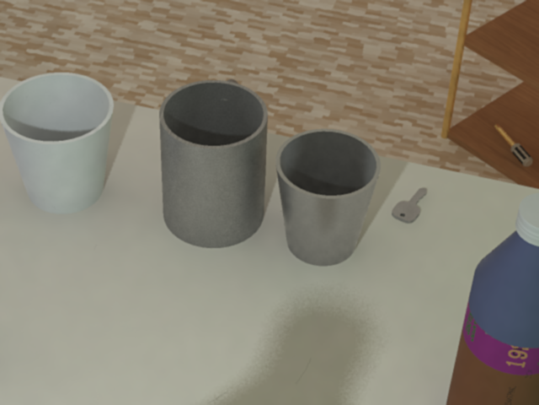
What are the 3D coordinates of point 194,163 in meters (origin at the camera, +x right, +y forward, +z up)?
(-0.053, 0.855, 0.028)

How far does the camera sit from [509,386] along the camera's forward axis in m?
0.721

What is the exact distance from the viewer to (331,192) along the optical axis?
921mm

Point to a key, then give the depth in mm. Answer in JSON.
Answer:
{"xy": [408, 207], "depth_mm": 946}

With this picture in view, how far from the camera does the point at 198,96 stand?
904mm

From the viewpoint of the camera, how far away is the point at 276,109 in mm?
2182

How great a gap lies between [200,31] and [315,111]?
323 mm

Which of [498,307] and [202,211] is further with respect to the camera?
[202,211]

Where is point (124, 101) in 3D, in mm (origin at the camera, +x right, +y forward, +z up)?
(-263, 2184, 182)

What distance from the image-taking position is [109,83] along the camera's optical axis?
2.222 meters

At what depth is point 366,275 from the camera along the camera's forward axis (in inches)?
35.27

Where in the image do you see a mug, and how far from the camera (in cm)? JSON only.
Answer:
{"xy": [213, 177], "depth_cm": 86.2}

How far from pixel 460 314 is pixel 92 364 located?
26.5 centimetres

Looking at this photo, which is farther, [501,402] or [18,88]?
[18,88]

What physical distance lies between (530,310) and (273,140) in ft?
1.221

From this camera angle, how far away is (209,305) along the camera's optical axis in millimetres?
869

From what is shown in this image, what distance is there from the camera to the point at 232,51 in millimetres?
2304

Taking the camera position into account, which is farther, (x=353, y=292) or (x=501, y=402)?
(x=353, y=292)

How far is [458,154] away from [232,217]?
49.92 inches
